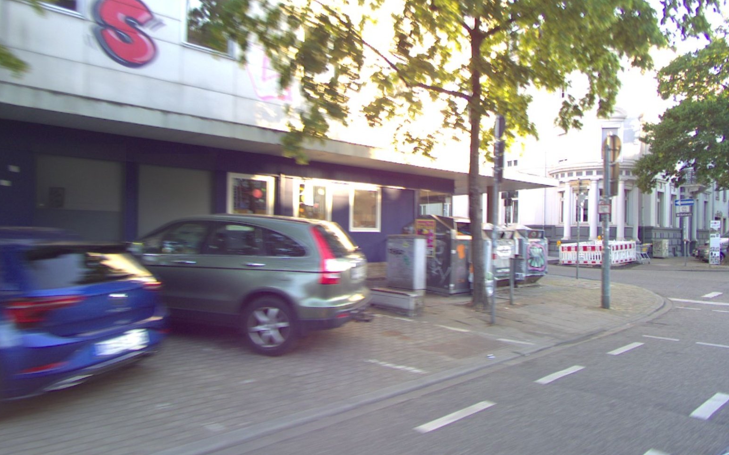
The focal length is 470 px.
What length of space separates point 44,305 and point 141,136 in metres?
6.58

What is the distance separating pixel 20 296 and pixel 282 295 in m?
2.73

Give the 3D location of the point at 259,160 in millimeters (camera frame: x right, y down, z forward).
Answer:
(-2539, -1565, 11110)

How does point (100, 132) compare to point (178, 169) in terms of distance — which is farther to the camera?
point (178, 169)

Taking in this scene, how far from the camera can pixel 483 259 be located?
365 inches

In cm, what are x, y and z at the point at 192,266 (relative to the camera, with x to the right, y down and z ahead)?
(-218, 48, 579)

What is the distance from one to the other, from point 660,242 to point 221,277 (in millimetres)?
31049

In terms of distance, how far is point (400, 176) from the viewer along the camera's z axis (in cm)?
1439

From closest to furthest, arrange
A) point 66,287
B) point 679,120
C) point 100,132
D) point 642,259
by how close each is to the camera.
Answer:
1. point 66,287
2. point 100,132
3. point 679,120
4. point 642,259

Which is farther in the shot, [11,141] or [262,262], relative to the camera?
[11,141]

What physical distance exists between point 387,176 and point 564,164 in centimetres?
1935

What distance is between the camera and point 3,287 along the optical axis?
348cm

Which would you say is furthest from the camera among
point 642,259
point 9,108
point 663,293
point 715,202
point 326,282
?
point 715,202

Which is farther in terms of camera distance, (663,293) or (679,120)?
(679,120)

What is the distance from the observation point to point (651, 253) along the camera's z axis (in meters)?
29.7

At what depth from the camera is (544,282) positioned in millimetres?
13144

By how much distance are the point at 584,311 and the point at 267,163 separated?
764cm

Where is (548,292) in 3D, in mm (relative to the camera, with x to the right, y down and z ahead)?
(4304, 1477, 11097)

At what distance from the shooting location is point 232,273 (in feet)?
18.6

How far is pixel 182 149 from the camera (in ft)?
32.4

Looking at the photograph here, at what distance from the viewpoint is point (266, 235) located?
18.8 ft

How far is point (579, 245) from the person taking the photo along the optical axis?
954 inches

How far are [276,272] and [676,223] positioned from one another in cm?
3585
